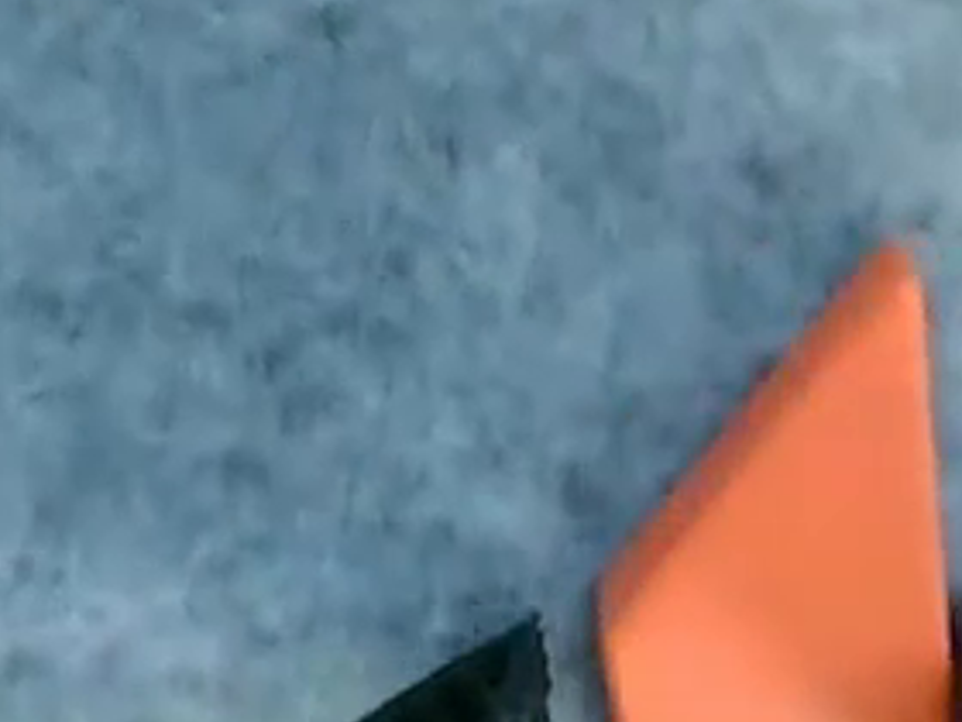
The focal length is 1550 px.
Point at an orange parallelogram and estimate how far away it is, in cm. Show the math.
Location: (771, 613)
Opposite edges: (614, 697), (950, 672)
Size in the image = sqrt((950 - 614)^2 + (697 - 672)^2) = 337 px
Real size: about 2.4 cm
Depth = focal length * real size / size in the image = 1550 * 2.4 / 337 = 11.0 cm
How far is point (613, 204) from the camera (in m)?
0.106
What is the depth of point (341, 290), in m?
0.109
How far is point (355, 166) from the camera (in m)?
0.106
